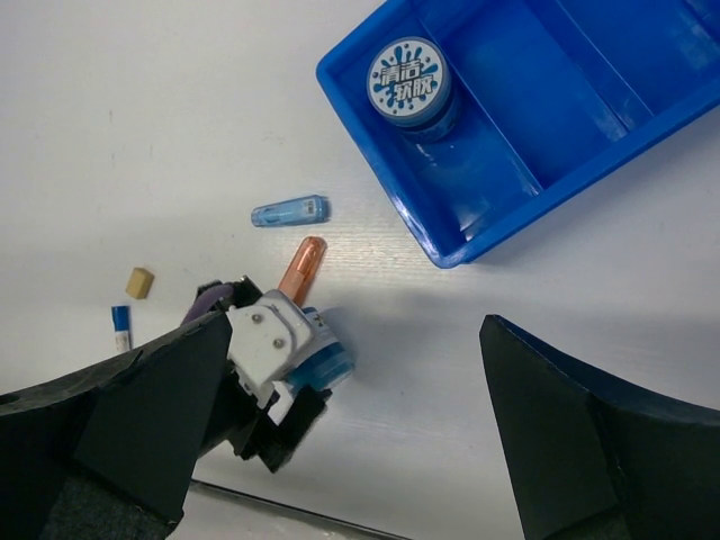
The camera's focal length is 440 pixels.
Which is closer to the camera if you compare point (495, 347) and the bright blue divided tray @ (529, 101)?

point (495, 347)

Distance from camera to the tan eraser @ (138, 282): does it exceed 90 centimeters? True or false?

false

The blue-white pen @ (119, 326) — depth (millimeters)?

approx. 535 millimeters

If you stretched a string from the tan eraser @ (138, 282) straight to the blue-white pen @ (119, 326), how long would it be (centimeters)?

approx. 6.4 centimeters

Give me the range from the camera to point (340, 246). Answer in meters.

approx. 0.437 meters

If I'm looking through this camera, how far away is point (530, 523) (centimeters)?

approx. 10.4 centimeters

